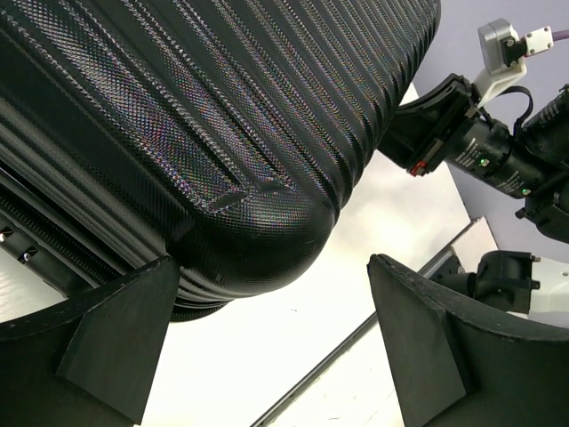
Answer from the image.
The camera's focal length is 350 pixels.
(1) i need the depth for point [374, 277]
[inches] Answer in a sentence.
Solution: The distance from the camera to point [374, 277] is 5.5 in.
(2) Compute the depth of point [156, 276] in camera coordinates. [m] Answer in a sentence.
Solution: The distance from the camera to point [156, 276] is 0.124 m.
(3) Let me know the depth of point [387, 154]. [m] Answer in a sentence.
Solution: The camera sees point [387, 154] at a depth of 0.398 m.
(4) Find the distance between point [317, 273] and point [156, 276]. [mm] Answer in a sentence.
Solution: Point [317, 273] and point [156, 276] sit about 332 mm from each other.
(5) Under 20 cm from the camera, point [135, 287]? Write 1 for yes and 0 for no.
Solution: 1
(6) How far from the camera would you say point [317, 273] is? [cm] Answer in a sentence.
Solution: Point [317, 273] has a depth from the camera of 44.0 cm.
